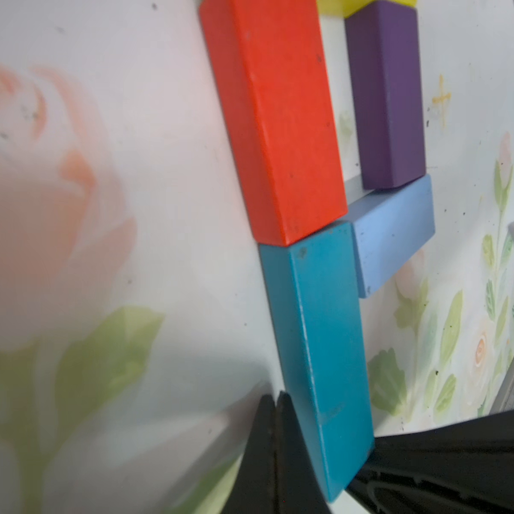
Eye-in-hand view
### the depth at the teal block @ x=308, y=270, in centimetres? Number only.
8.4

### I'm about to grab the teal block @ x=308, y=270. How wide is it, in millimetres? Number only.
30

